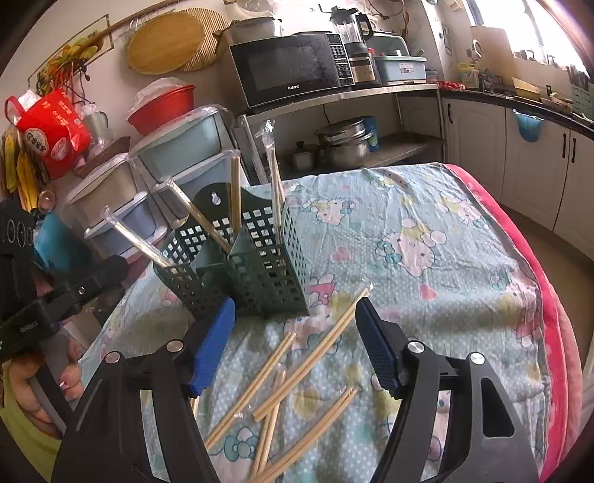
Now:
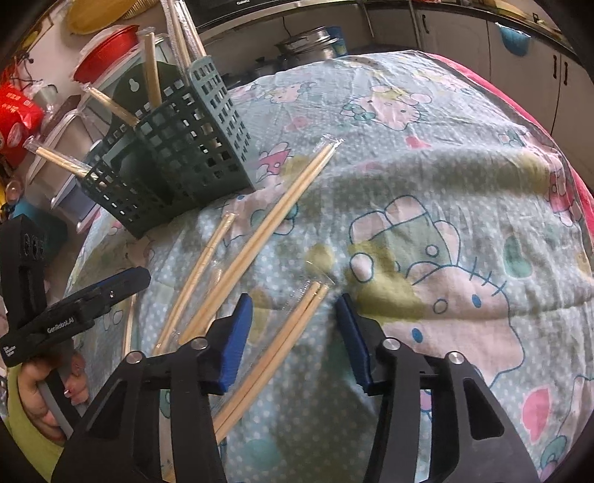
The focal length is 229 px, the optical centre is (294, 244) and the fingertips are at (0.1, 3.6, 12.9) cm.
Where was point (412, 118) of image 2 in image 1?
[428, 263]
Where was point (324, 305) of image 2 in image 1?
[354, 402]
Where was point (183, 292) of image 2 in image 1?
[255, 382]
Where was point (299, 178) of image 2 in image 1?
[343, 316]
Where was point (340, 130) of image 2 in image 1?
[374, 271]
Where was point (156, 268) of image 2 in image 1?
[226, 357]
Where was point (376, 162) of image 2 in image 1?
[396, 312]
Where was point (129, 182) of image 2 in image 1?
[207, 286]
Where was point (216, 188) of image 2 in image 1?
[279, 307]
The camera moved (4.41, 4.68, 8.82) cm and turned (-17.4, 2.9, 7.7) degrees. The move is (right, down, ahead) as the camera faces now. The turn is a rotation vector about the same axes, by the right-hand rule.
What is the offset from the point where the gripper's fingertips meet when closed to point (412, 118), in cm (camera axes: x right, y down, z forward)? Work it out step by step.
Match in image 1: (428, 263)
Lens distortion: too large to triangulate
Depth ≈ 18.3 cm
Right of the camera ≈ 11.9 cm
Down from the camera ≈ -12.8 cm
From the fingertips = (right, down, depth) - fingertips = (11.9, -12.8, 18.3) - (0.1, 3.6, 12.9) = (11.8, -16.4, 5.4) cm
Between the fingers? no
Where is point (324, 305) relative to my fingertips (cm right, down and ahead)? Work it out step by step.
Match in image 1: (354, 402)
Lens distortion: too large to triangulate
Depth ≈ 11.9 cm
Right of the camera = (x - centre x) * depth / focal length = (324 - 294) * 11.9 / 229 = 1.6 cm
Down from the camera = (y - centre y) * depth / focal length = (305 - 244) * 11.9 / 229 = 3.2 cm
From the fingertips = (right, down, depth) - fingertips = (1.6, 3.2, 11.9) - (0.1, 3.6, 12.9) = (1.5, -0.4, -1.0) cm
Between the fingers? yes
